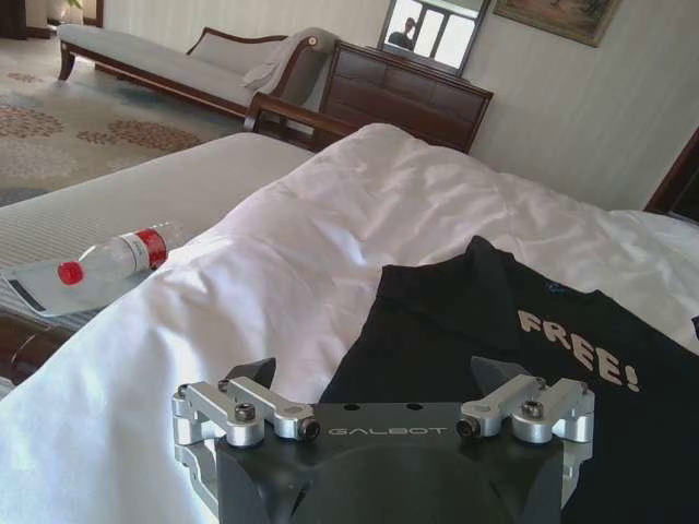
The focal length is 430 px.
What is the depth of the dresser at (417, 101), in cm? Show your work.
Actual span: about 114.3 cm
Opposite edges: (328, 77), (482, 119)
Span in the image = sqrt((482 - 328)^2 + (119 - 77)^2) = 160 px
Distance = focal length * actual span / span in the image = 430 * 114.3 / 160 = 307.2 cm
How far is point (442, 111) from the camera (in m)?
3.068
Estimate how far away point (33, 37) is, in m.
3.976
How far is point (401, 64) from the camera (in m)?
2.994
